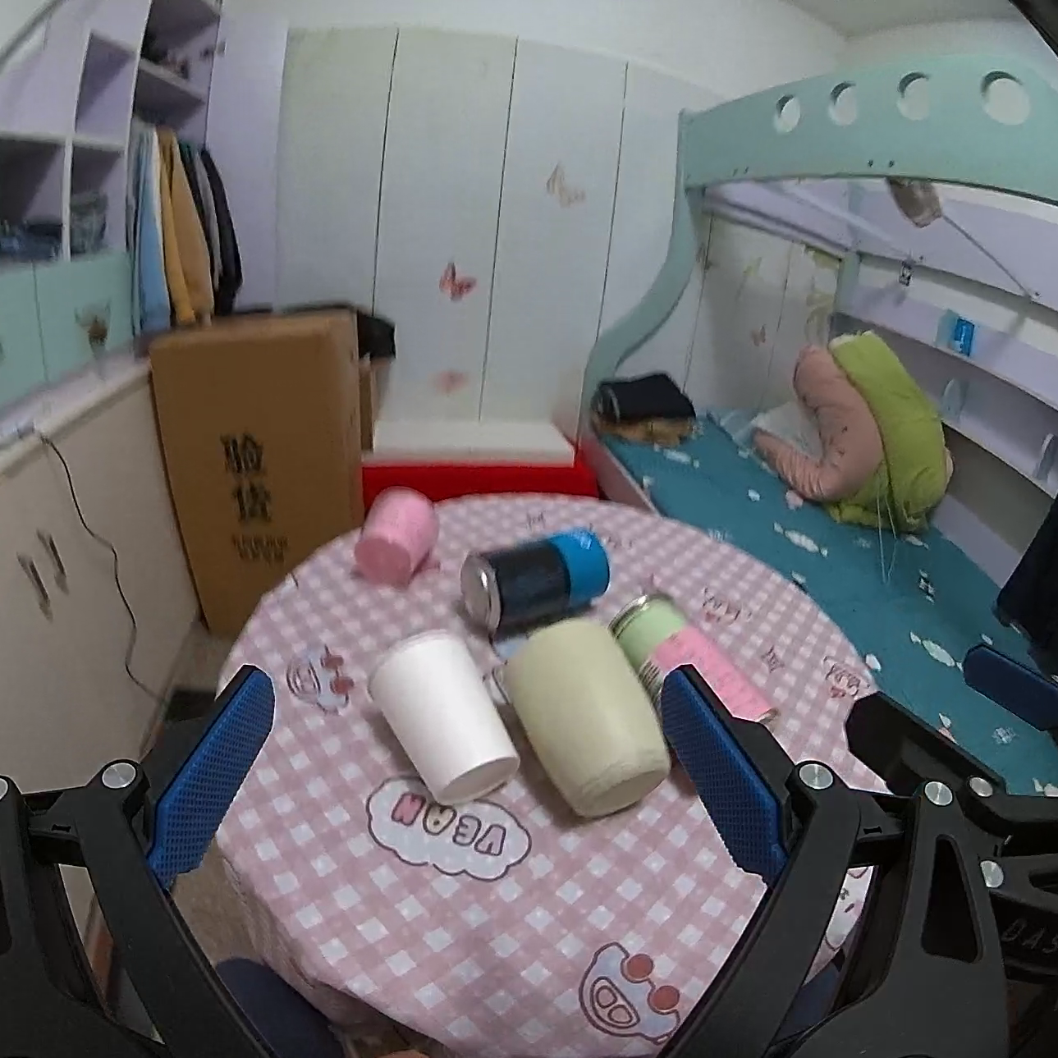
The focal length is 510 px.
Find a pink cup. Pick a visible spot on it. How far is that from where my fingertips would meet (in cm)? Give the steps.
Where the fingertips would meet: pixel (467, 659), depth: about 13.1 cm
Pink cup: pixel (394, 538), depth: about 43.5 cm
Ahead = object depth - fingertip depth = 43.5 - 13.1 = 30.4 cm
Right of the fingertips: about -6.4 cm
Down from the fingertips: about -2.6 cm
Total distance = sqrt(ahead^2 + right^2 + down^2) = sqrt(30.4^2 + (-6.4)^2 + (-2.6)^2) = 31.2 cm
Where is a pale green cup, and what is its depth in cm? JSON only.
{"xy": [589, 715], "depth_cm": 25.9}
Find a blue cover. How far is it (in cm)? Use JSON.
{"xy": [835, 559], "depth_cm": 105.2}
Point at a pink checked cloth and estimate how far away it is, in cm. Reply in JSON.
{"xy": [466, 920], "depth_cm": 20.7}
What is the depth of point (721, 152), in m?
1.106
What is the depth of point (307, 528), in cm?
116.7
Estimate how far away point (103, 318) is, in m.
0.840
